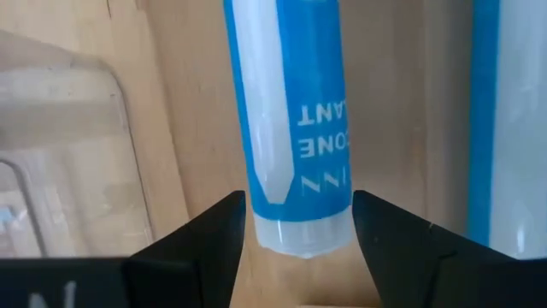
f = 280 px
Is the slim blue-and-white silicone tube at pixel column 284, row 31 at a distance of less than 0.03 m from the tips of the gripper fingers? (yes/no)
no
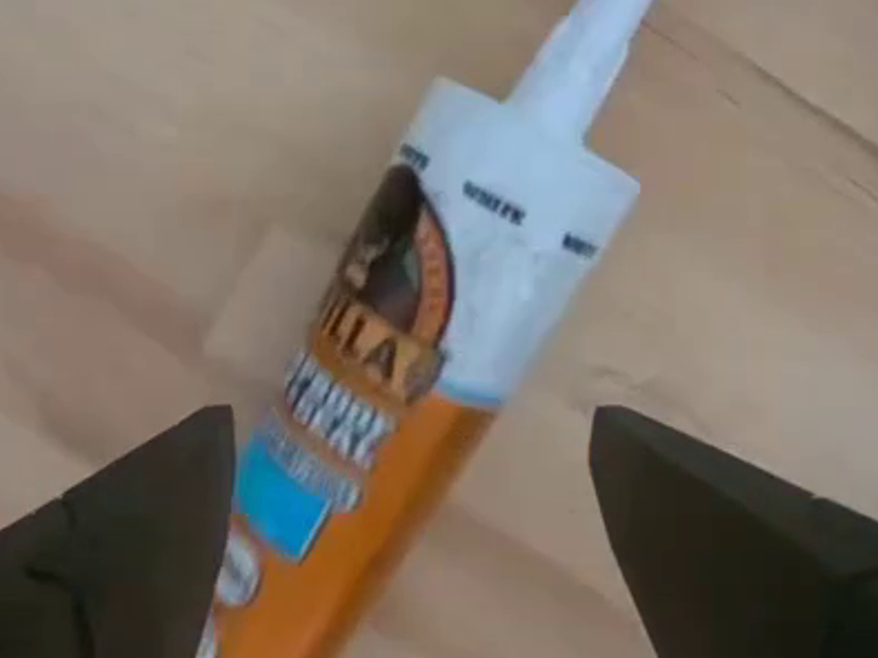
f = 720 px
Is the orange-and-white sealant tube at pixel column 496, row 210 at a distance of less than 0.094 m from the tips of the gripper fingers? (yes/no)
yes
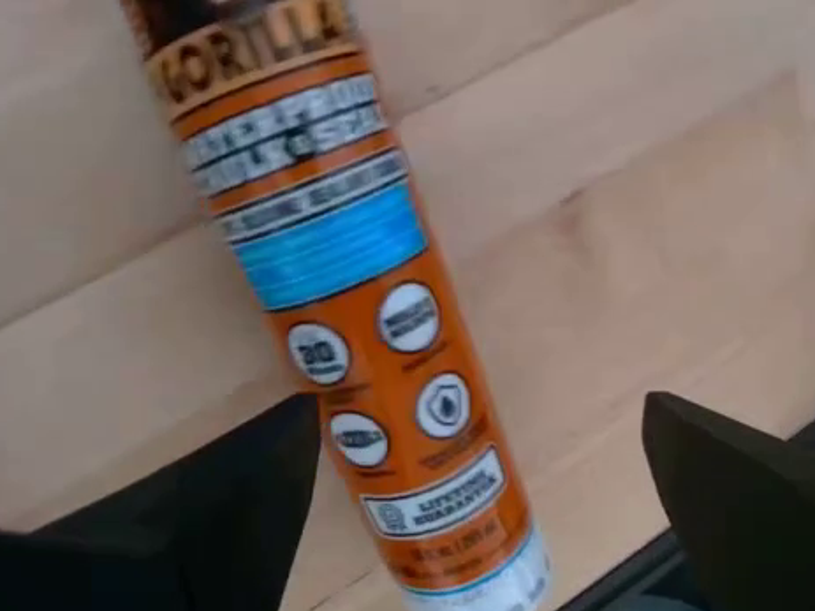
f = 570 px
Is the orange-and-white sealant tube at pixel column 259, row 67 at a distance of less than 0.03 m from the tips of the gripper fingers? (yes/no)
no
